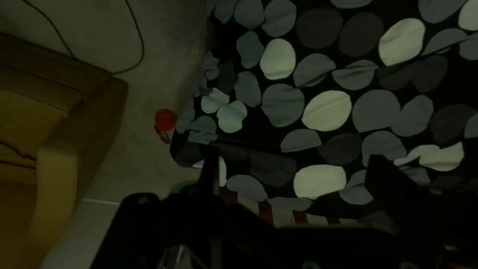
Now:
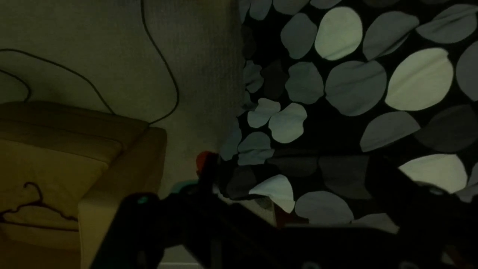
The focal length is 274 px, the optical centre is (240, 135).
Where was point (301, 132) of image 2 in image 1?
[240, 127]
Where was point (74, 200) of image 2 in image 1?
[31, 141]
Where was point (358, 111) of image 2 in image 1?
[282, 123]
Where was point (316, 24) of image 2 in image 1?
[264, 46]
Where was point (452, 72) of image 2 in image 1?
[350, 109]
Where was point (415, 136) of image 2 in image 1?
[317, 149]
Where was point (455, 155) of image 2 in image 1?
[341, 167]
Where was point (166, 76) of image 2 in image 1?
[133, 29]
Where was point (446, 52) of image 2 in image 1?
[348, 95]
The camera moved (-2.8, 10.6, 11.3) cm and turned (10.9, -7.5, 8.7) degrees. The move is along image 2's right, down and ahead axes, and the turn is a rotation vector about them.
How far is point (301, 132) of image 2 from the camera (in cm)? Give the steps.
In image 1: (240, 127)
Lens distortion: small
With the camera's turn undone = (240, 127) rotated by (-10.9, 7.5, -8.7) degrees = (279, 177)
Disparity in y = 177 − 132 = 45 px
Pixels from centre = 177 − 135 = 42 px
Depth = (focal length × move down − pixels from centre × move ahead) / disparity = (274 × 10.6 − 42 × 11.3) / 45 = (2904.4 − 474.6) / 45 = 2429.8 / 45 = 54.0 cm
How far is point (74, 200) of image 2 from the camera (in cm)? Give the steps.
In image 1: (31, 141)
Lens distortion: small
With the camera's turn undone = (31, 141) rotated by (-10.9, 7.5, -8.7) degrees = (84, 219)
Disparity in y = 219 − 200 = 19 px
Pixels from centre = 219 − 135 = 84 px
Depth = (focal length × move down − pixels from centre × move ahead) / disparity = (274 × 10.6 − 84 × 11.3) / 19 = (2904.4 − 949.2) / 19 = 1955.2 / 19 = 102.9 cm
